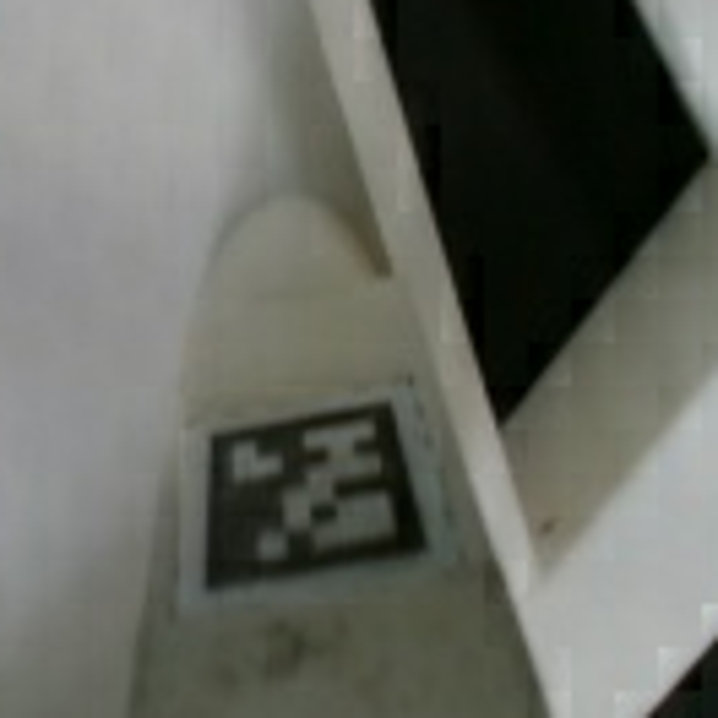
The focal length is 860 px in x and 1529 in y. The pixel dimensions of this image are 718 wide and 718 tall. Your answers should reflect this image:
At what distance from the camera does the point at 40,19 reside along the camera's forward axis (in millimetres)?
133

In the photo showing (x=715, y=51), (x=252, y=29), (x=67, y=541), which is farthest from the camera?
(x=67, y=541)

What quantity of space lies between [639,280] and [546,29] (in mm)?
25

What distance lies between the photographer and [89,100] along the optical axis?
0.14 meters

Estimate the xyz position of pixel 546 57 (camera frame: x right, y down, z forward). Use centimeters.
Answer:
(2.8, -2.6, 13.3)

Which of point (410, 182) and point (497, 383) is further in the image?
point (497, 383)

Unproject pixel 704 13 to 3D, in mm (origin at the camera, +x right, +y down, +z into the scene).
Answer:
(41, -23, 108)

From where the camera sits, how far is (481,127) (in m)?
0.14

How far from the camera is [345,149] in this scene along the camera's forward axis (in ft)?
0.42

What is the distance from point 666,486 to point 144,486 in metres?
0.09

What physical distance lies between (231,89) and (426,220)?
3.8 cm

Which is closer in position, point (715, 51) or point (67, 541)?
point (715, 51)

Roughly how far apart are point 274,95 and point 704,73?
0.06m

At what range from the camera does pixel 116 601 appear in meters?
0.15

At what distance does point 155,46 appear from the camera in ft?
0.44

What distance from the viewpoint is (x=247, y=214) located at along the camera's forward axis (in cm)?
13.3

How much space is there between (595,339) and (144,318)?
73mm

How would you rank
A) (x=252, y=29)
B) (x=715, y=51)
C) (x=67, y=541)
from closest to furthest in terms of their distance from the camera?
1. (x=715, y=51)
2. (x=252, y=29)
3. (x=67, y=541)

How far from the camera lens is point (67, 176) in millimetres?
138

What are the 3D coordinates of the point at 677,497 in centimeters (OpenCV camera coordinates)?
(4.3, 1.1, 12.3)

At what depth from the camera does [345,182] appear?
13.0 centimetres

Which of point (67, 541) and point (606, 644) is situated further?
point (67, 541)

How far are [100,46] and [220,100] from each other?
0.02m
